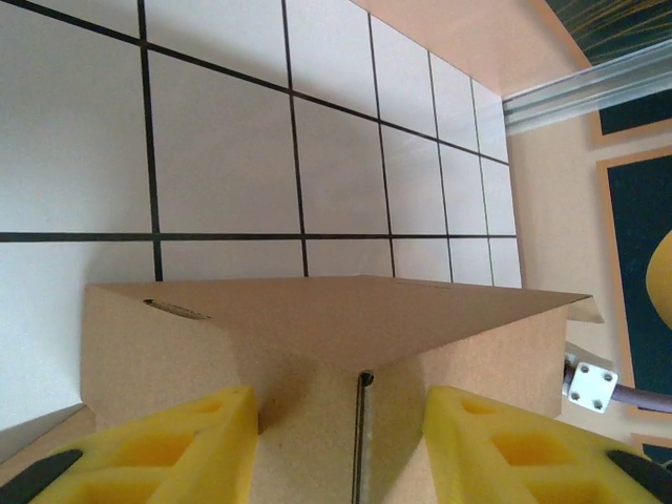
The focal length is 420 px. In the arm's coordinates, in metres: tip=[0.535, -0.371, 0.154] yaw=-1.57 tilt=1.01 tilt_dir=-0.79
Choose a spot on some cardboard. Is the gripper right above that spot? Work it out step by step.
Cardboard: pixel (164, 343)
Going straight down, the gripper lands at: (340, 405)
Error right in the picture ≈ -0.012 m
Error up in the picture ≈ 0.013 m
Picture right, in the arm's axes = (cos(yaw), sin(yaw)) = (cos(-1.57), sin(-1.57)) = (0.001, -1.000)
Picture up, in the arm's axes = (-sin(yaw), cos(yaw)) = (1.000, 0.001)
Move = error right × picture right + error up × picture up = -0.012 × (0.001, -1.000) + 0.013 × (1.000, 0.001) = (0.013, 0.012) m
Target = tip + move = (0.535, -0.371) + (0.013, 0.012) = (0.548, -0.359) m
Length of the move = √(0.013² + 0.012²) = 0.018 m
Lined up (within 0.02 m)? 0.018 < 0.02, so yes
